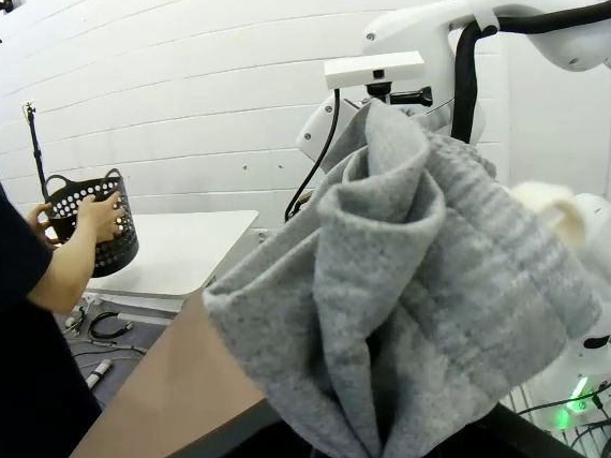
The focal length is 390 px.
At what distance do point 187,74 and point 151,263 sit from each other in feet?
3.45

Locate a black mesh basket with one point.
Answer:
[119,256]

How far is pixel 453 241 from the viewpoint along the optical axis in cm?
7.8

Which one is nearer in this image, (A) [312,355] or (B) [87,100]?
(A) [312,355]

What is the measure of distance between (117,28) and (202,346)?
5.695 feet

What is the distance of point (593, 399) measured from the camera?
1.776ft

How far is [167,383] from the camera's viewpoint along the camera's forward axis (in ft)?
1.97

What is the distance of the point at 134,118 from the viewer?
1.81 metres

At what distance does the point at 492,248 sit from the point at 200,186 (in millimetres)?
1891

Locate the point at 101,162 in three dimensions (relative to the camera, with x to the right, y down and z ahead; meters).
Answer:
(-1.139, -0.367, 1.939)

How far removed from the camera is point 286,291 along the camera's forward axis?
0.08 metres

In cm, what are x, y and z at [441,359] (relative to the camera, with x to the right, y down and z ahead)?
(3.0, 2.9, 7.8)

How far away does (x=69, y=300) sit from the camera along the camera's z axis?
53.1cm

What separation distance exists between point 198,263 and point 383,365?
3.322 ft

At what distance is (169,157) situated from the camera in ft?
6.07

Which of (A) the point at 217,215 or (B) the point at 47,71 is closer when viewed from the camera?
(A) the point at 217,215

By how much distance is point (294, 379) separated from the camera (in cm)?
8.3

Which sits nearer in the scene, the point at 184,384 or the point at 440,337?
the point at 440,337
